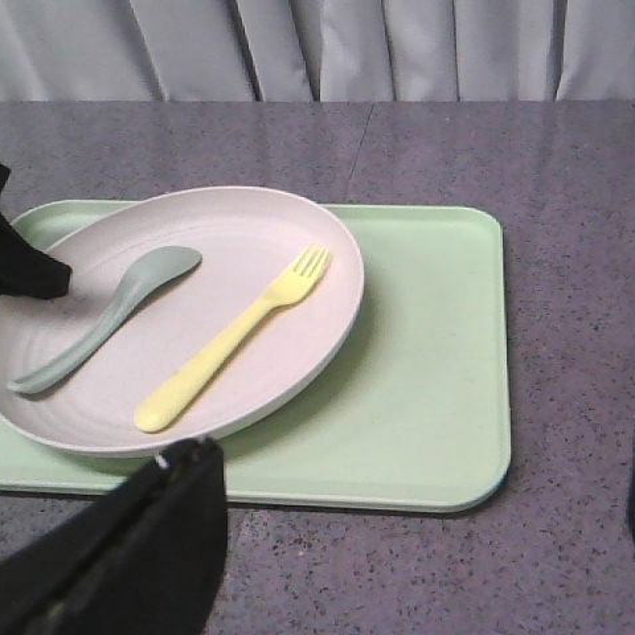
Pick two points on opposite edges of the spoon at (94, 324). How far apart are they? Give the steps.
Physical size ≈ 14.9 cm
Edges: (17, 392), (184, 247)
Size in pixels = √((184 - 17)² + (392 - 247)²) = 221 px
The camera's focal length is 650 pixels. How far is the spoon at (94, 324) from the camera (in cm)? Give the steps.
Depth = focal length · physical size / size in pixels = 650 · 14.9 / 221 = 43.8 cm
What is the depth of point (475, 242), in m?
0.48
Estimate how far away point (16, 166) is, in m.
0.61
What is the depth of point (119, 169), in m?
0.60
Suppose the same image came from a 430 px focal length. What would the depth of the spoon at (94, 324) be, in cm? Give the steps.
Depth = focal length · physical size / size in pixels = 430 · 14.9 / 221 = 29.0 cm
